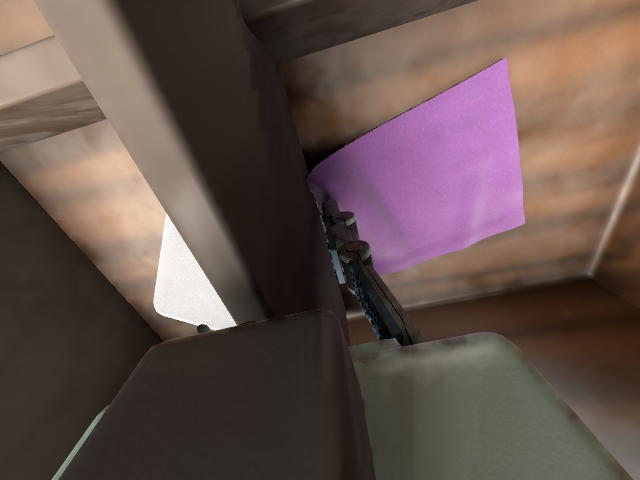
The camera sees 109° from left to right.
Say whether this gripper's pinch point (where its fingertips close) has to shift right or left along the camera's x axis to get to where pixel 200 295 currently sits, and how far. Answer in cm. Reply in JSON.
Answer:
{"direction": "left", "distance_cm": 11.9}

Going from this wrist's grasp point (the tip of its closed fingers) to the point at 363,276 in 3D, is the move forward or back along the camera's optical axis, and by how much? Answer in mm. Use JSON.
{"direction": "back", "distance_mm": 77}

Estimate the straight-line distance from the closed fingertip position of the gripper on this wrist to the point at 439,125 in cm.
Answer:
13.3

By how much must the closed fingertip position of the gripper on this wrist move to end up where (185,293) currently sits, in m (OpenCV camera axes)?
(-0.134, 0.063, 0.060)

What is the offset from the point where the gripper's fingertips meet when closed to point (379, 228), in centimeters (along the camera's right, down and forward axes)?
(6.1, -0.3, 4.5)

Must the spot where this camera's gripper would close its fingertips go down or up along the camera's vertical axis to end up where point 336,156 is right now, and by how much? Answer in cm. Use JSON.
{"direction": "up", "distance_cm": 6.0}

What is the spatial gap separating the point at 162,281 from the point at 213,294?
5.0 centimetres

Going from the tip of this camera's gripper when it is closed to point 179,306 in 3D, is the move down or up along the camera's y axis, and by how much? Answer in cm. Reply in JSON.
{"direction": "down", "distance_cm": 7.9}

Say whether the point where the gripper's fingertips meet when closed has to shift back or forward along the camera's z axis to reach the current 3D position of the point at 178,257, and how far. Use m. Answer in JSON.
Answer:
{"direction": "forward", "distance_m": 0.038}

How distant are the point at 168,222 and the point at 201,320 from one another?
0.118m

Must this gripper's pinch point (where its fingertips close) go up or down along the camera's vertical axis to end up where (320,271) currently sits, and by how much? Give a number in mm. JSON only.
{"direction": "down", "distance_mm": 28}

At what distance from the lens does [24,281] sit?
0.650 ft

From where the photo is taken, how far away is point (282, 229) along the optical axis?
7.9 cm

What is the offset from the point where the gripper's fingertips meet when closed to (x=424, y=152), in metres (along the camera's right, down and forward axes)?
(0.094, -0.067, 0.023)

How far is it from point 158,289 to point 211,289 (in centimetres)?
5.6

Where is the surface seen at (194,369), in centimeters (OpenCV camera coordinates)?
(-1.6, 1.7, 3.0)

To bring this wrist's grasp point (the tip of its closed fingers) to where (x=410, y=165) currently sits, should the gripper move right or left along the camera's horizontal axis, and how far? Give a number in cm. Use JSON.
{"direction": "right", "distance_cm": 8.4}

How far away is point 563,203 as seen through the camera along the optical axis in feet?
0.731

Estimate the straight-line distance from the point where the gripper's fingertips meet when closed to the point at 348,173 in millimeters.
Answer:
58

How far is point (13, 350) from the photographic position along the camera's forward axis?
0.603 feet
